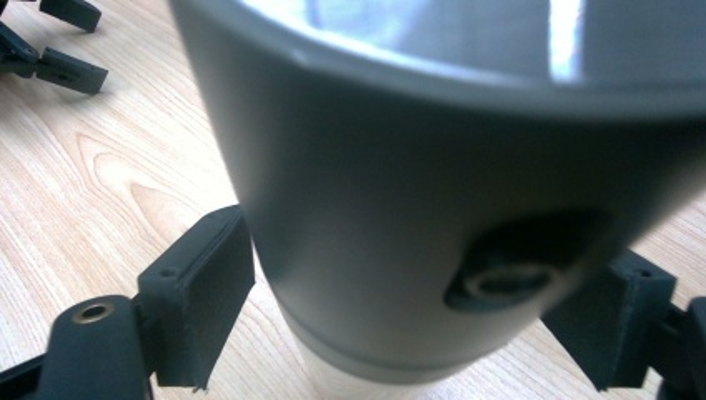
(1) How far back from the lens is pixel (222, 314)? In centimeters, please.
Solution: ~7.7 centimeters
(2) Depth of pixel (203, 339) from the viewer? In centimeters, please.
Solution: ~6.9 centimeters
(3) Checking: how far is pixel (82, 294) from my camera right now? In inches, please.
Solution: ~7.9 inches
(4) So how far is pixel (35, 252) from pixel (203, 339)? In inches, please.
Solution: ~8.5 inches
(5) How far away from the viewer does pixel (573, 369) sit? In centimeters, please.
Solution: ~17.7 centimeters
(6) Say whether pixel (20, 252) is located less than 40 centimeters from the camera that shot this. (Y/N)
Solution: Y
